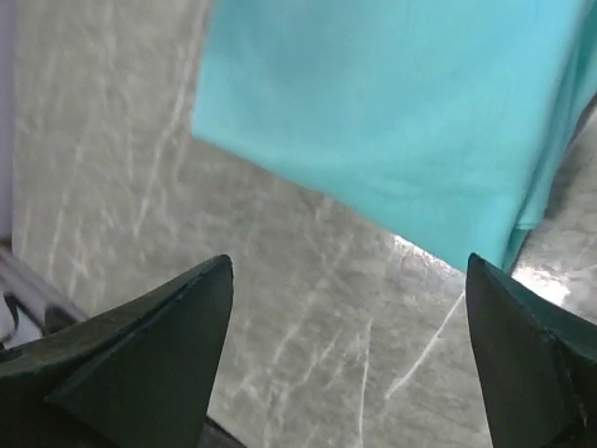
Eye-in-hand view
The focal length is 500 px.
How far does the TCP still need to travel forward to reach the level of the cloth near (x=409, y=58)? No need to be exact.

About 139 millimetres.

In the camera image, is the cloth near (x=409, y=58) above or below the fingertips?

The cloth near (x=409, y=58) appears above the fingertips in the camera image.

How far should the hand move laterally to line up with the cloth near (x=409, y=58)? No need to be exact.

Best guess: 27 millimetres right.

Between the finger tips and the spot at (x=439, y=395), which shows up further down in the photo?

The spot at (x=439, y=395) is further down in the photo.

